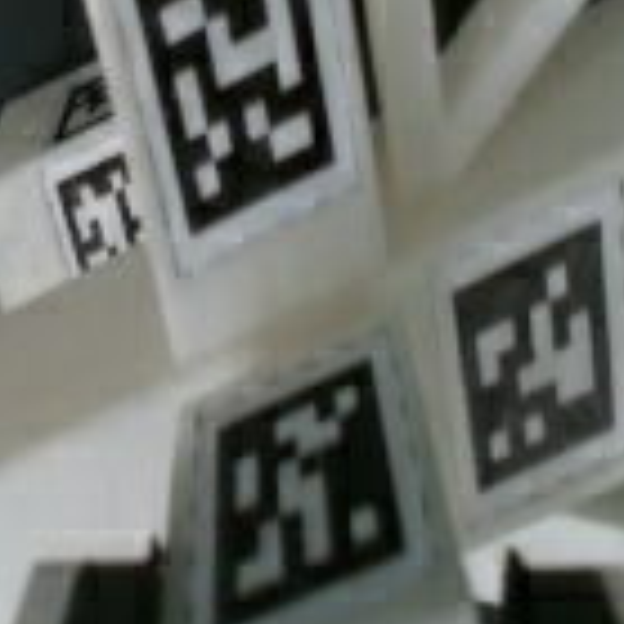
Any idea how far pixel [473, 505] is from pixel [78, 231]?
[A] 55 millimeters [B] 107 millimeters
-> B
Checking: how far is pixel [78, 231] from my camera right now?
[A] 171 millimeters [B] 81 millimeters
-> A
Please tell me the depth of pixel [96, 347] as seen from the camera.
[A] 163 millimeters [B] 109 millimeters
-> B
From where this photo was taken, how far away is pixel [154, 289]?
[A] 22 millimeters [B] 37 millimeters [C] 65 millimeters [D] 112 millimeters
-> D
Depth estimate for pixel [590, 127], please.
[A] 159 millimeters [B] 98 millimeters [C] 60 millimeters [D] 37 millimeters
-> B
